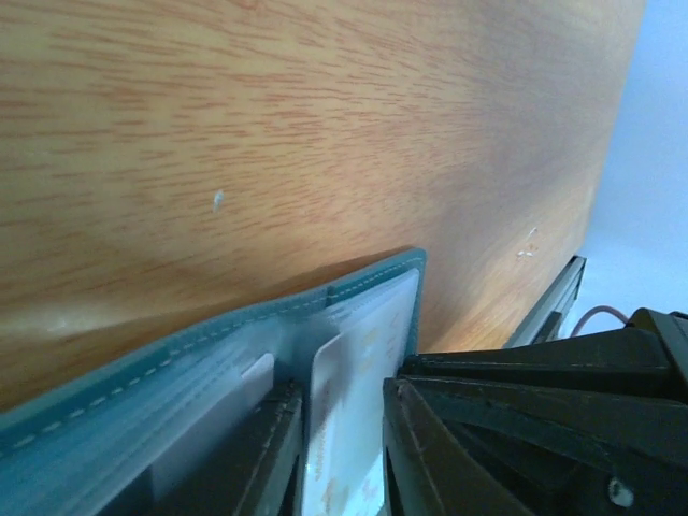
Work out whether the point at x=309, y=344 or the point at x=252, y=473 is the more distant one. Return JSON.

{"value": "point at x=309, y=344"}

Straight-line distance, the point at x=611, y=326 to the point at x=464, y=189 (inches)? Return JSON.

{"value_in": 24.7}

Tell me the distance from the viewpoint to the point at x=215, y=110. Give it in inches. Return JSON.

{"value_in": 2.7}

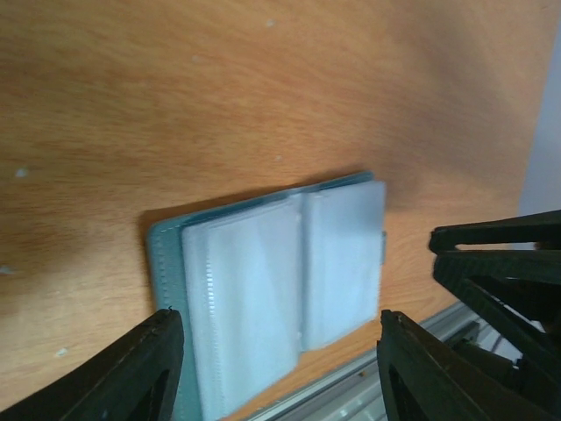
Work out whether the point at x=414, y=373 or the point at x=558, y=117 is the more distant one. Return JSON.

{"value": "point at x=558, y=117"}

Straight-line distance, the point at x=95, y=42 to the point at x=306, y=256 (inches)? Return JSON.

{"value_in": 5.2}

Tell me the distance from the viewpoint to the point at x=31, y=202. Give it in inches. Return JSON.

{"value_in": 4.0}

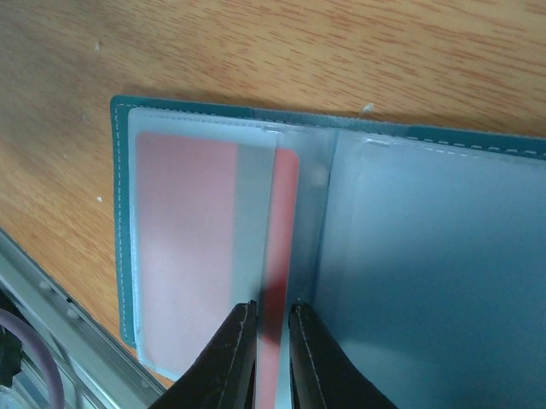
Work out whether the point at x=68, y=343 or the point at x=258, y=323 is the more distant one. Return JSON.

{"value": "point at x=68, y=343"}

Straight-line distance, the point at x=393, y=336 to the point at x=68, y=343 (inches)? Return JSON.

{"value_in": 7.4}

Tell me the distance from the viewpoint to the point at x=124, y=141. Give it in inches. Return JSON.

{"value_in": 4.6}

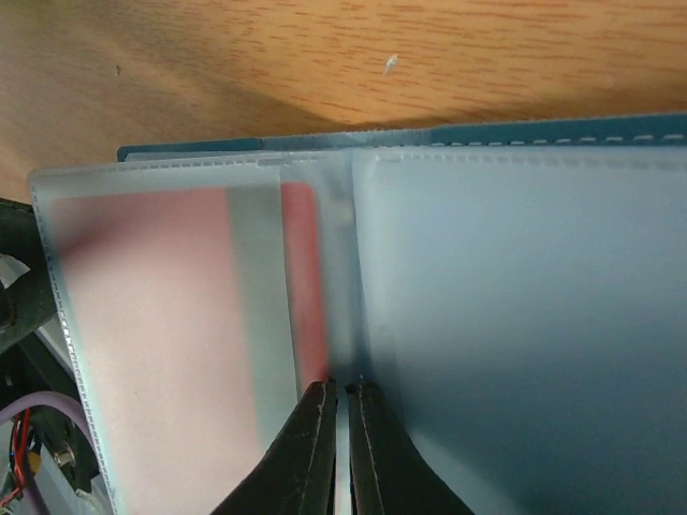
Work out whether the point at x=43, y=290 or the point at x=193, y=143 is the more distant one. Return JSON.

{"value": "point at x=193, y=143"}

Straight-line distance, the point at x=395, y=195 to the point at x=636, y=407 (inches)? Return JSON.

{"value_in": 1.9}

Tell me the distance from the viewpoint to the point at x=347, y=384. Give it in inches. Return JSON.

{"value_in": 3.6}

